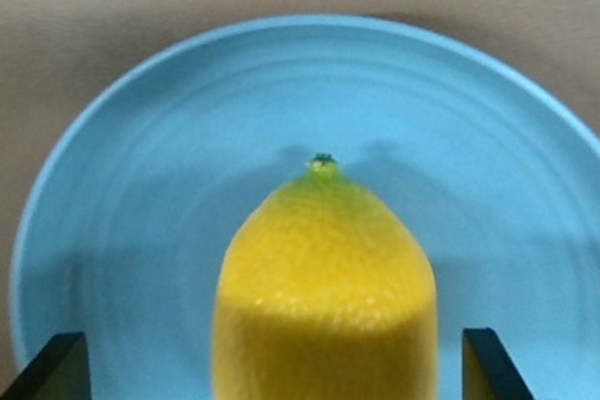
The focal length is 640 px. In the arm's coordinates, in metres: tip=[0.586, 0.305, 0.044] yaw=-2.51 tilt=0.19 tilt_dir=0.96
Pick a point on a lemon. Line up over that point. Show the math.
Lemon: pixel (323, 317)
Spot straight below the gripper: (277, 338)
Offset right in the image ~ 0.014 m
Offset up in the image ~ 0.014 m
Image right, in the arm's axes = (cos(yaw), sin(yaw)) = (cos(-2.51), sin(-2.51)) = (-0.807, -0.590)
Image up, in the arm's axes = (-sin(yaw), cos(yaw)) = (0.590, -0.807)
Move = offset right * image right + offset up * image up = 0.014 * (-0.807, -0.590) + 0.014 * (0.590, -0.807) = (-0.003, -0.020) m
New position = tip + move = (0.586, 0.305) + (-0.003, -0.020) = (0.583, 0.285) m
Distance to move = sqrt((-0.003)**2 + (-0.020)**2) = 0.02022 m
Already lined up (within 0.02 m)? 0.02022 >= 0.02, so no
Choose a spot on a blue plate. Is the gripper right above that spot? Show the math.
Blue plate: pixel (538, 235)
Spot straight below the gripper: (277, 338)
Offset right in the image ~ 0.070 m
Offset up in the image ~ 0.017 m
Image right, in the arm's axes = (cos(yaw), sin(yaw)) = (cos(-2.51), sin(-2.51)) = (-0.807, -0.590)
Image up, in the arm's axes = (-sin(yaw), cos(yaw)) = (0.590, -0.807)
Move = offset right * image right + offset up * image up = 0.070 * (-0.807, -0.590) + 0.017 * (0.590, -0.807) = (-0.046, -0.055) m
New position = tip + move = (0.586, 0.305) + (-0.046, -0.055) = (0.540, 0.250) m
Distance to move = sqrt((-0.046)**2 + (-0.055)**2) = 0.072 m
Lined up (within 0.02 m)? 0.072 >= 0.02, so no
